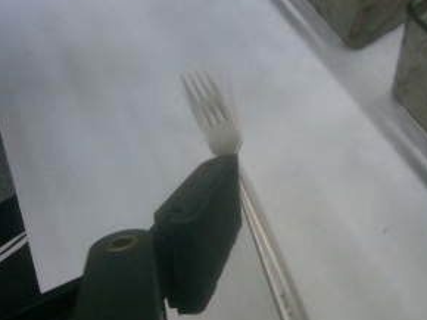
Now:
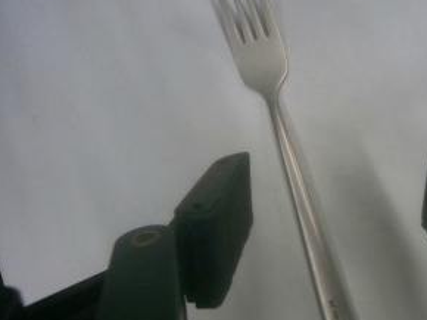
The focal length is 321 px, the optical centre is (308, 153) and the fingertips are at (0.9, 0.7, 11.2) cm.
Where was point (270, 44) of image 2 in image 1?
[228, 126]
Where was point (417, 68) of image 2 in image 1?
[327, 126]
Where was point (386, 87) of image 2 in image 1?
[309, 142]
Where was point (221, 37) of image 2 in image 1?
[197, 127]
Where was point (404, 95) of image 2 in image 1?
[321, 145]
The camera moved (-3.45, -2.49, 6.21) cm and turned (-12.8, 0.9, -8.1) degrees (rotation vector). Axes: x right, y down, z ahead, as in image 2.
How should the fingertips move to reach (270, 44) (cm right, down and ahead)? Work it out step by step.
In image 1: (228, 126)
Lens distortion: small
Corrected for the turn = (228, 126) rotated by (12.8, -0.9, 8.1) degrees = (229, 39)
Shift in x = 229 - 270 = -41 px
Pixels from centre = 229 - 308 = -79 px
Depth = (focal length * move right - pixels from centre * move ahead) / shift = (321 * (-3.45) - (-79) * 6.21) / (-41) = (-1107.45 - (-490.59)) / (-41) = -616.86 / (-41) = 15.0 cm
Right of the camera = (x - centre x) * depth / focal length = (270 - 308) * 15.0 / 321 = -1.8 cm
Down from the camera = (y - centre y) * depth / focal length = (44 - 153) * 15.0 / 321 = -5.1 cm
From the fingertips = (right, down, depth) - fingertips = (-1.8, -5.1, 15.0) - (0.9, 0.7, 11.2) = (-2.7, -5.8, 3.8) cm
Between the fingers? no
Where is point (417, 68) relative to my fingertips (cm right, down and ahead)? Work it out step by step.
In image 1: (327, 126)
Lens distortion: small
Corrected for the turn = (327, 126) rotated by (12.8, -0.9, 8.1) degrees = (332, 54)
Shift in x = 332 - 417 = -85 px
Pixels from centre = 332 - 308 = 24 px
Depth = (focal length * move right - pixels from centre * move ahead) / shift = (321 * (-3.45) - 24 * 6.21) / (-85) = (-1107.45 - 149.04) / (-85) = -1256.49 / (-85) = 14.8 cm
Right of the camera = (x - centre x) * depth / focal length = (417 - 308) * 14.8 / 321 = 5.0 cm
Down from the camera = (y - centre y) * depth / focal length = (68 - 153) * 14.8 / 321 = -3.9 cm
From the fingertips = (right, down, depth) - fingertips = (5.0, -3.9, 14.8) - (0.9, 0.7, 11.2) = (4.1, -4.6, 3.6) cm
Between the fingers? no
